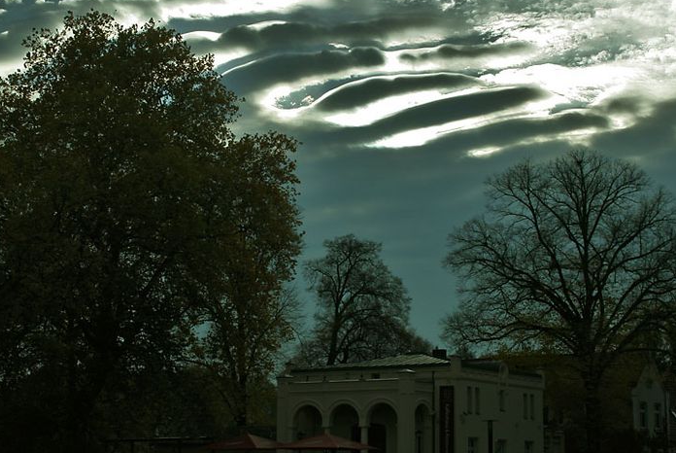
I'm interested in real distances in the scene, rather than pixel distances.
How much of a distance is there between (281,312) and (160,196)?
51.5 ft

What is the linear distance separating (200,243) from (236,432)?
1137 inches

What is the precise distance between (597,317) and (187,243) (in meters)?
24.7

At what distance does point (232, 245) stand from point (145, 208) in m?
4.67

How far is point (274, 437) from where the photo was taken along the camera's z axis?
67.7 meters

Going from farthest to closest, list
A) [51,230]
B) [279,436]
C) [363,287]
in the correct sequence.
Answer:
[363,287], [279,436], [51,230]

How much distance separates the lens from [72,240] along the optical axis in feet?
133

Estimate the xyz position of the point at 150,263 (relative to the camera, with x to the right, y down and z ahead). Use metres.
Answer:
(-7.58, 1.51, 45.16)

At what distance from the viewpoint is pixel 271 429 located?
233ft

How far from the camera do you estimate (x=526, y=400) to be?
61.4 metres

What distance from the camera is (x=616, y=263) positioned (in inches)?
2297

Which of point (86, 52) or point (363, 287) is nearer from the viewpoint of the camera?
point (86, 52)

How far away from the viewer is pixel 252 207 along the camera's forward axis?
47277mm

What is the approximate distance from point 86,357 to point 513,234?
25.5 m

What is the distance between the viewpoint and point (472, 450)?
182 ft

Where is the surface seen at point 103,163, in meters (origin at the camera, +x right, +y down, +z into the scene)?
(-9.41, -2.51, 44.93)

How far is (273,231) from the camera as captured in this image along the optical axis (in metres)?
47.5

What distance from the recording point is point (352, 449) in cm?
4971

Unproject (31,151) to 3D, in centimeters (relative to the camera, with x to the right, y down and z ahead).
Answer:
(-1225, -301, 4471)

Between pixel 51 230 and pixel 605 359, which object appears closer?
pixel 51 230

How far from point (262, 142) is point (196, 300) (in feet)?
30.4

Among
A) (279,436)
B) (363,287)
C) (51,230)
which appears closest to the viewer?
(51,230)

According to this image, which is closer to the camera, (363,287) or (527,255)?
(527,255)
